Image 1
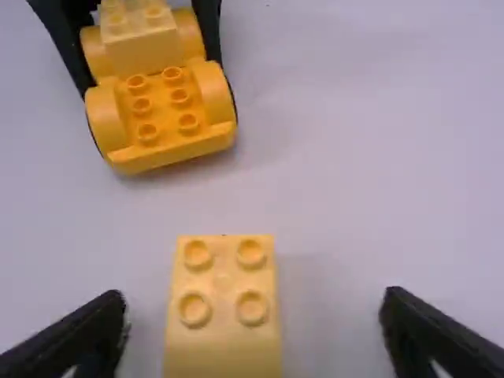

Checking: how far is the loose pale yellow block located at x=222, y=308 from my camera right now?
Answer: about 8.1 centimetres
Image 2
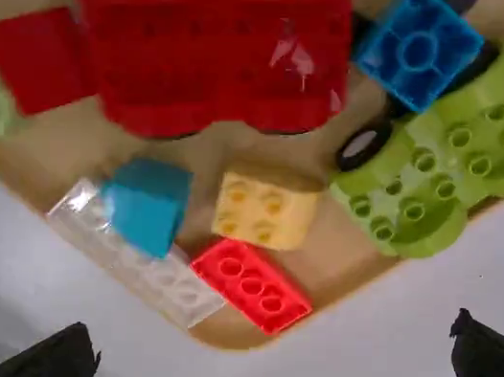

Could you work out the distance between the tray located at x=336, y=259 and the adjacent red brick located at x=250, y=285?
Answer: about 5.0 centimetres
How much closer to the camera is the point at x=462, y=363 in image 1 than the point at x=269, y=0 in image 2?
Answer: 7.1 centimetres
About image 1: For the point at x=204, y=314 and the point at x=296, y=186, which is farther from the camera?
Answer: the point at x=296, y=186
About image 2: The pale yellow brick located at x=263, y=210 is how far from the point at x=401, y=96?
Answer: about 7.6 centimetres
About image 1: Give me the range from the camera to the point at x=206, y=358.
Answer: about 7.5 centimetres
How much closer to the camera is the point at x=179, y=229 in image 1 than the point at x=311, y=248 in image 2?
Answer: 7.7 centimetres
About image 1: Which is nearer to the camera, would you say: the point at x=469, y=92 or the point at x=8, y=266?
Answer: the point at x=8, y=266
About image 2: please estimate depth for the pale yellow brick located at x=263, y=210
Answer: about 17.3 centimetres
